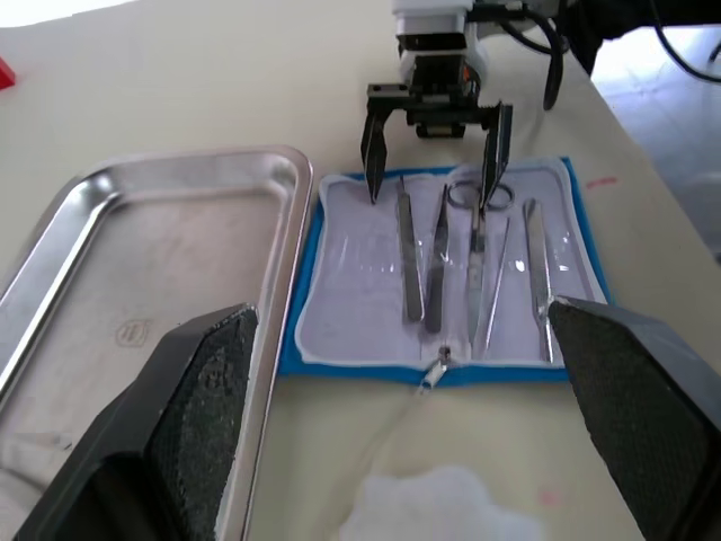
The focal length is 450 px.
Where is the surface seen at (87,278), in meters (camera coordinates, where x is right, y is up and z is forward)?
(-0.212, -0.007, 0.340)

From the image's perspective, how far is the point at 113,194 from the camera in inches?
14.78

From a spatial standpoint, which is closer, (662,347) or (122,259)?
(662,347)

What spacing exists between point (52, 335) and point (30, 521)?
31.8 centimetres

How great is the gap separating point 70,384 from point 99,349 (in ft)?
0.088

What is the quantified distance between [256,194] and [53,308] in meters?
0.168

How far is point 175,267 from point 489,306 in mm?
226

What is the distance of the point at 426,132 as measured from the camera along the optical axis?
1.128 ft

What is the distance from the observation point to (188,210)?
0.361 metres

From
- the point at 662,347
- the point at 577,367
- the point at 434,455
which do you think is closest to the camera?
the point at 662,347

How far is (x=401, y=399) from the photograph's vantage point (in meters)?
0.239

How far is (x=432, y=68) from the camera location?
282mm

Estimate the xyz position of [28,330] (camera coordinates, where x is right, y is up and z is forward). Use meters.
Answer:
(-0.228, -0.042, 0.301)

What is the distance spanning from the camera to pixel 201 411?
0.224 ft

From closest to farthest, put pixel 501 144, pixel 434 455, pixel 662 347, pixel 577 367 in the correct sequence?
pixel 662 347 → pixel 577 367 → pixel 434 455 → pixel 501 144

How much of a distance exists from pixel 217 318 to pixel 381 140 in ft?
0.833

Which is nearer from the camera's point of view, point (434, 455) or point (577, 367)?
point (577, 367)

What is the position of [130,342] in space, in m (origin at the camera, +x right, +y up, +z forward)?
(-0.155, -0.049, 0.297)

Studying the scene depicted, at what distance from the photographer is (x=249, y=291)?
11.90 inches

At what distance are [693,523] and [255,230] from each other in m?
0.307

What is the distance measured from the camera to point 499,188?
1.000 ft

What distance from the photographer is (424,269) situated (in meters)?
0.280

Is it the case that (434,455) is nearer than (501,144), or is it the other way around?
(434,455)
